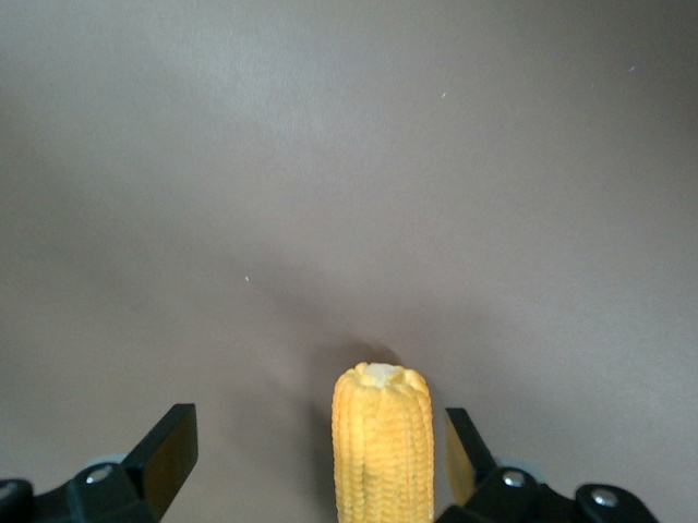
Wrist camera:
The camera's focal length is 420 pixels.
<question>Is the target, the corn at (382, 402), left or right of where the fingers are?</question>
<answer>Right</answer>
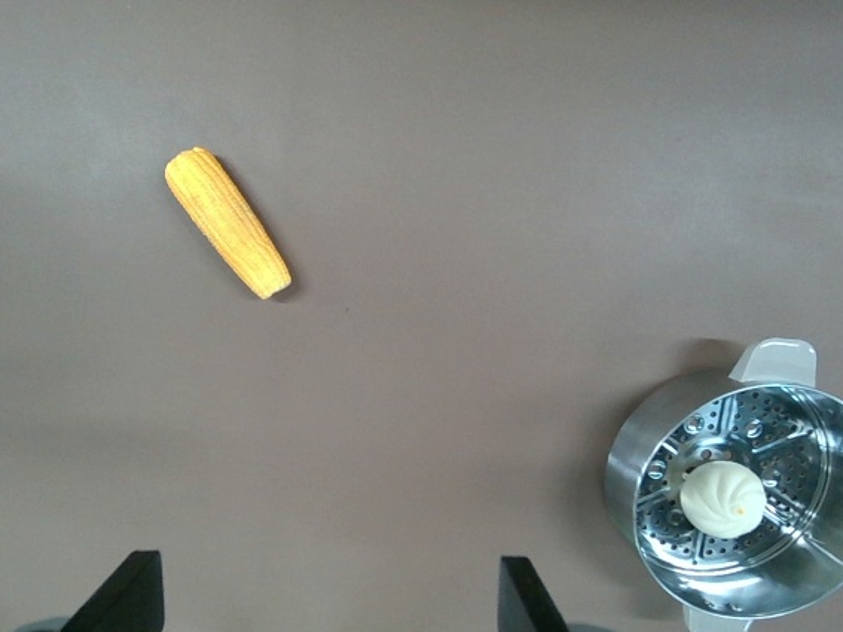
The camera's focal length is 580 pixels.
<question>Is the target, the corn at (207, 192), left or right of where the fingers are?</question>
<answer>Left</answer>
